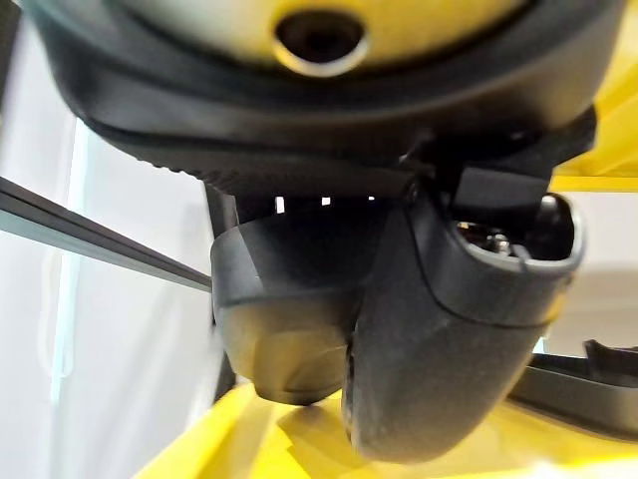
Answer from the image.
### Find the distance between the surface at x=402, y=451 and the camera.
Maybe 9.6 centimeters.

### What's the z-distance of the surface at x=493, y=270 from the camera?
Roughly 6.1 centimeters from the viewpoint.

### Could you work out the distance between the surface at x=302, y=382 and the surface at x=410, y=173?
About 9.9 centimeters, straight-line.

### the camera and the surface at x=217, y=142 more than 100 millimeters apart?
no

